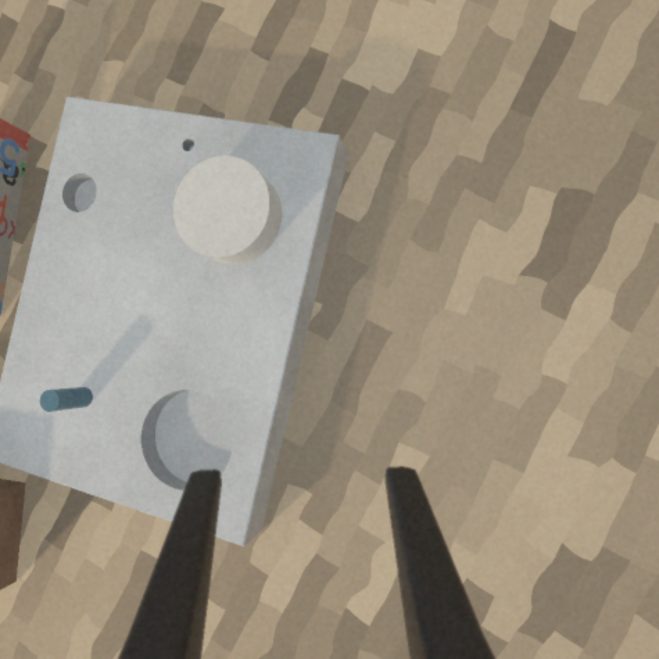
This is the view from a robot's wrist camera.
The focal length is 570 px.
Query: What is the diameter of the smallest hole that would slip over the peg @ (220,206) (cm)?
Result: Around 3.3cm.
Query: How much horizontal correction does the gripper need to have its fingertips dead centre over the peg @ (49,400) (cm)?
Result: Around 10.3cm.
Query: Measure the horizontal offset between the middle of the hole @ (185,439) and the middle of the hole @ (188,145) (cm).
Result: Around 10.4cm.
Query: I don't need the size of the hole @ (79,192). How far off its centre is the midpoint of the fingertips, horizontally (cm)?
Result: Around 13.5cm.
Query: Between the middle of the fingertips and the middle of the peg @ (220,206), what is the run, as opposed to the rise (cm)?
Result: Around 8.3cm.
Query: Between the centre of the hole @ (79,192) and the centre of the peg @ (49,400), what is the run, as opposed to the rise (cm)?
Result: Around 7.6cm.
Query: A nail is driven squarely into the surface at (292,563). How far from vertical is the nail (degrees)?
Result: Around 0°.
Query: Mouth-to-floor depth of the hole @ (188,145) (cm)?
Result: Around 0.6cm.
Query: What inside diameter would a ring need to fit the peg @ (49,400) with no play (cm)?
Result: Around 0.7cm.
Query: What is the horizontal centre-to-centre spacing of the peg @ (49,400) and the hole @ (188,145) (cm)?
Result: Around 9.8cm.
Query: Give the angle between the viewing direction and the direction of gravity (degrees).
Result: Around 12°.
